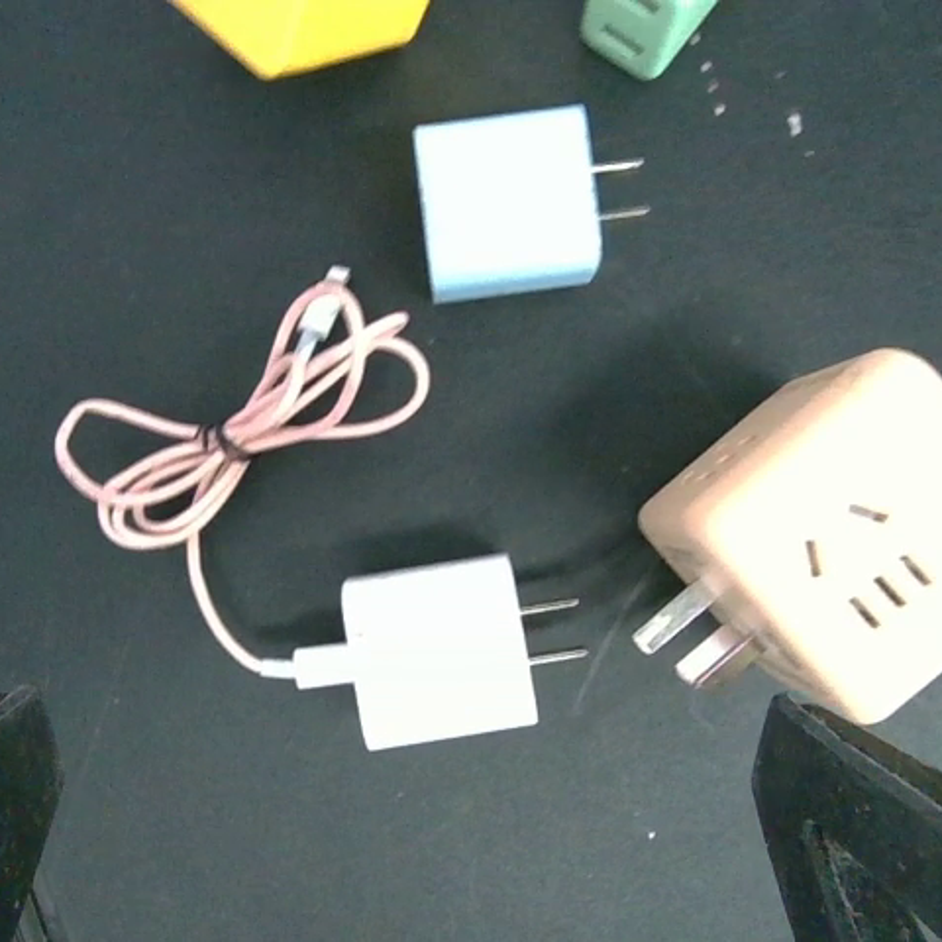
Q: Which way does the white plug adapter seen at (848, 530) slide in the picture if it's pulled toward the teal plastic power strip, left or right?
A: Left.
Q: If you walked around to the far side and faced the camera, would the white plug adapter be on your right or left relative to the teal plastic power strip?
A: Left.
